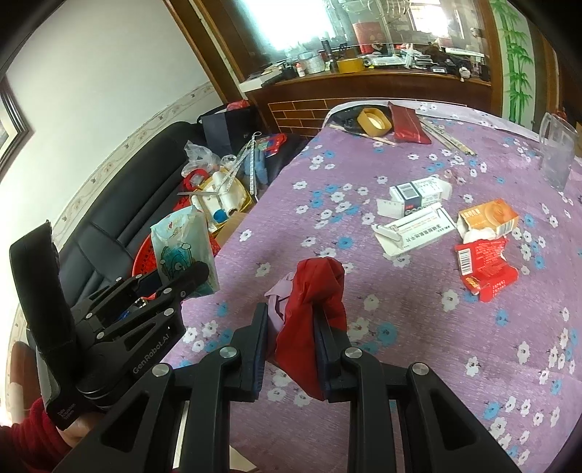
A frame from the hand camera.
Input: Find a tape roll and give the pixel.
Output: (373, 122)
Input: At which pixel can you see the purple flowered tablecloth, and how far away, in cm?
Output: (418, 313), 21.2 cm
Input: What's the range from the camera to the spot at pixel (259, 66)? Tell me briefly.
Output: 97.8 cm.
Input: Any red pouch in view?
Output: Yes
